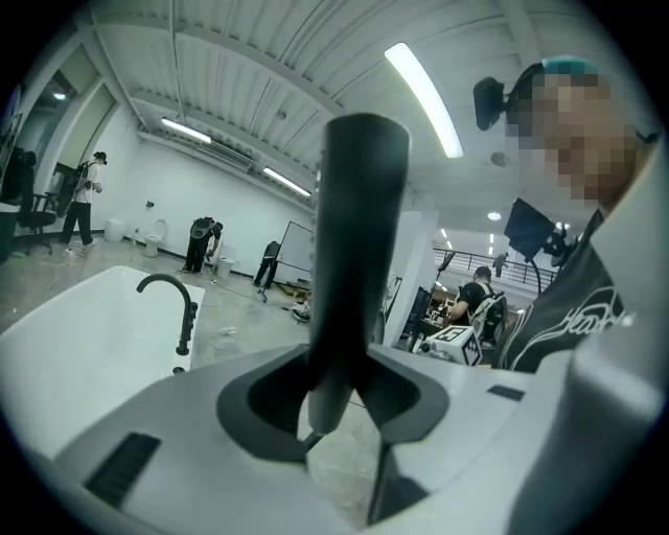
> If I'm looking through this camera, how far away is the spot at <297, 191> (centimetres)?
387.6 centimetres
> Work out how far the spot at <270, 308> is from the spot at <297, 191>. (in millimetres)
3038 millimetres
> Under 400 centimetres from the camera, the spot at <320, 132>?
yes
